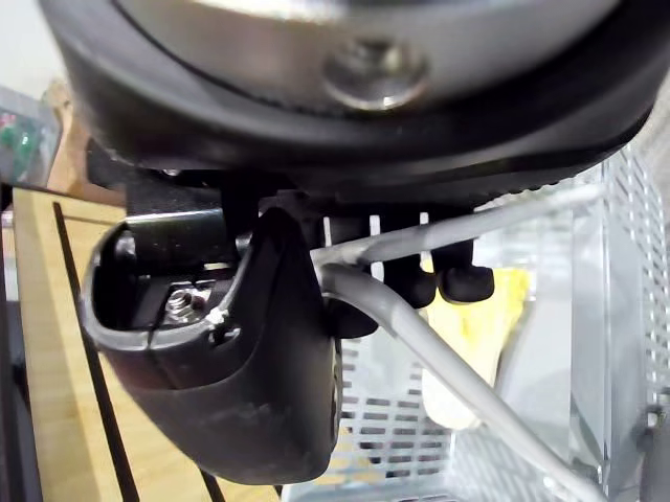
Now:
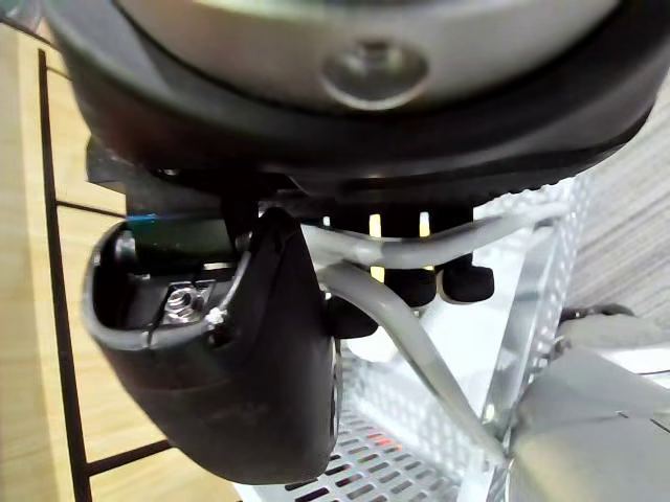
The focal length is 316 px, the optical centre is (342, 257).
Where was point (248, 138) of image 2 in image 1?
on the gripper
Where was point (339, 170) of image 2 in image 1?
on the gripper
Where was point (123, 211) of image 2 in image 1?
hidden
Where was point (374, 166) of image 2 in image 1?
on the gripper
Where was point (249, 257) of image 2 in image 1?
on the gripper
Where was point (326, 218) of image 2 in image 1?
moved
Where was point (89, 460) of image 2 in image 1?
out of view
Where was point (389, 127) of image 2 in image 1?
moved
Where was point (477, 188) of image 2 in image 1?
on the gripper
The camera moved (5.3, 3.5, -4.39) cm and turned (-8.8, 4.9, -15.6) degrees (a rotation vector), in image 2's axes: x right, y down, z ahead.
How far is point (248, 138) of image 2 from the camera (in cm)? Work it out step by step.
Same point in image 1: it moves with the camera, so can't triangulate
Depth: about 5.0 cm
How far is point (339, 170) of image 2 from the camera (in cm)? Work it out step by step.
Same point in image 1: it moves with the camera, so can't triangulate
Depth: about 5.6 cm
